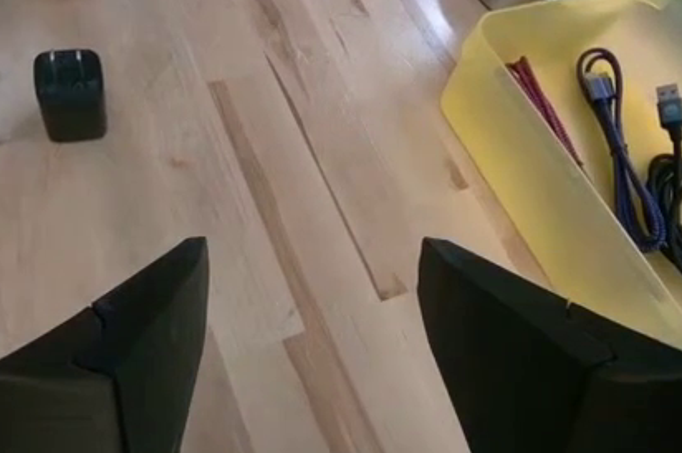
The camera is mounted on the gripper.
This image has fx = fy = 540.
[request] Going to the small black cube seen at [68, 71] and then back again, does the gripper move leftward first, in the camera's view?
[reply] yes
[request] Which vertical edge of the picture, right or left, is furthest from the yellow tray seen at [643, 19]?
[reply] left
[request] Is a right pan the correct fix for the small black cube seen at [68, 71] being off-centre?
[reply] no
